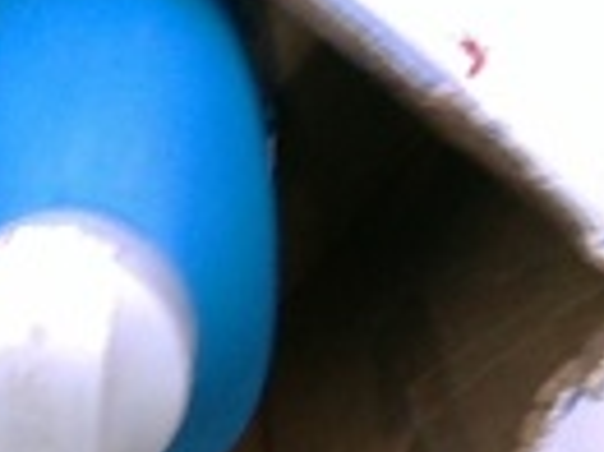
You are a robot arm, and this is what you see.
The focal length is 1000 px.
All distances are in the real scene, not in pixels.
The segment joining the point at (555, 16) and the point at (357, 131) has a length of 64 mm.
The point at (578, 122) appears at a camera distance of 308 mm.
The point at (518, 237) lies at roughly 195 mm from the camera.
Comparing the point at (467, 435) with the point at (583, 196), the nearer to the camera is the point at (467, 435).
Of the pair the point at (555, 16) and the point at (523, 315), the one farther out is the point at (555, 16).
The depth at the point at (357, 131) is 305 mm.
